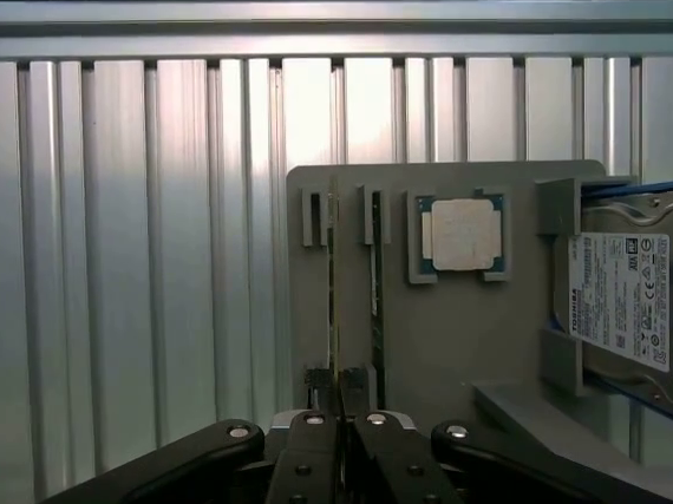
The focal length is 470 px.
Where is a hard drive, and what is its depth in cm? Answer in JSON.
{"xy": [619, 299], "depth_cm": 23.3}
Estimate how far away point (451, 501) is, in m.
0.074
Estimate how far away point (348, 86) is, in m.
0.301
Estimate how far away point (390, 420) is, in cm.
10.9
